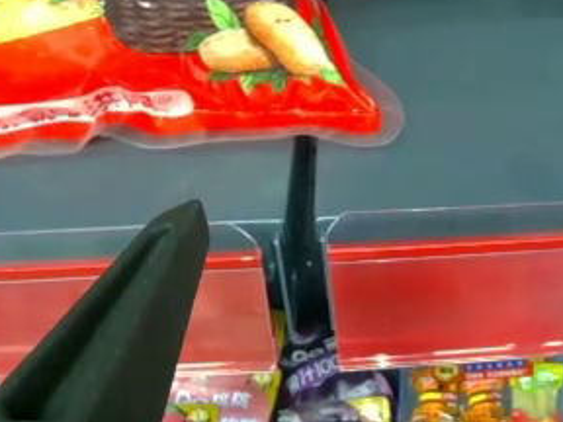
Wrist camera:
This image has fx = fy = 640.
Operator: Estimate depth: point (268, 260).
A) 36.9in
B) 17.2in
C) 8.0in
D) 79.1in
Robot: C
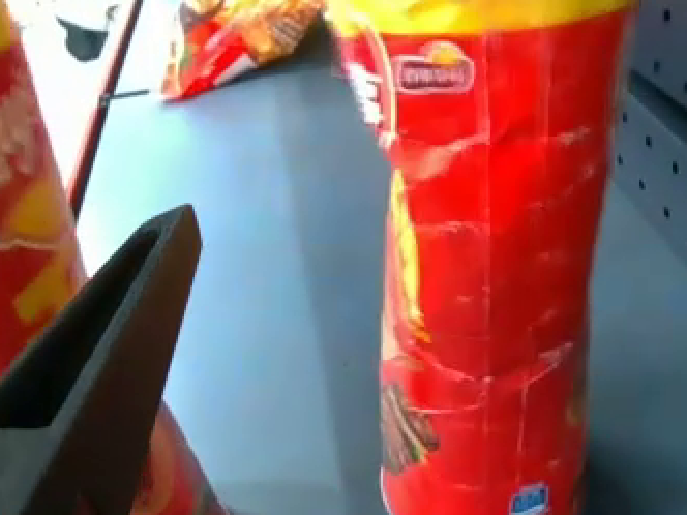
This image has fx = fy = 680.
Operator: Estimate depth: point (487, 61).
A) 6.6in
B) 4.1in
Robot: B
